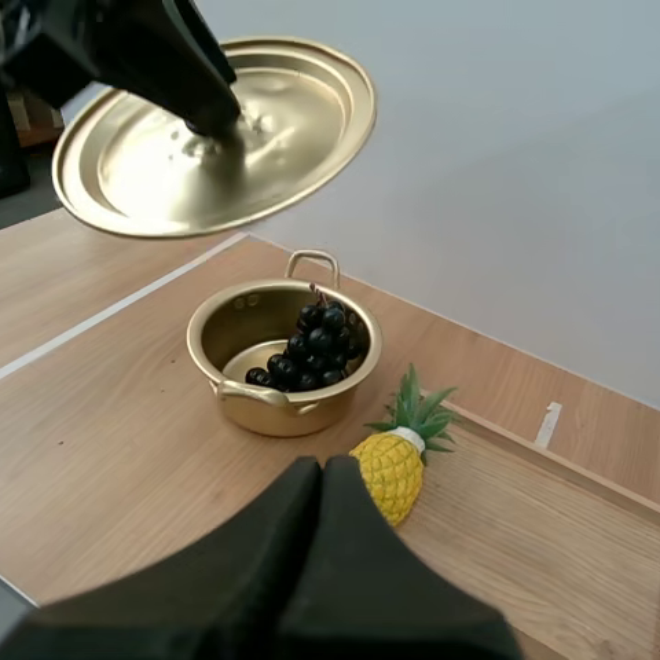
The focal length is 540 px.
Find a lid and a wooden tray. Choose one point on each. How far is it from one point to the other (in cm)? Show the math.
Lid: at (132, 172), depth: about 27.7 cm
Wooden tray: at (582, 560), depth: about 40.3 cm
Gap across the image: about 38.1 cm
Depth gap = 40.3 - 27.7 = 12.6 cm
Straight-line distance = sqrt(gap across the image^2 + depth gap^2) = sqrt(38.1^2 + 12.6^2) = 40.1 cm
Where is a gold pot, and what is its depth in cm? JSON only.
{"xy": [246, 322], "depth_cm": 52.2}
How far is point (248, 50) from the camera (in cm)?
32.0
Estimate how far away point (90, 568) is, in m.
0.35
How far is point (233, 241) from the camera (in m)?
0.70
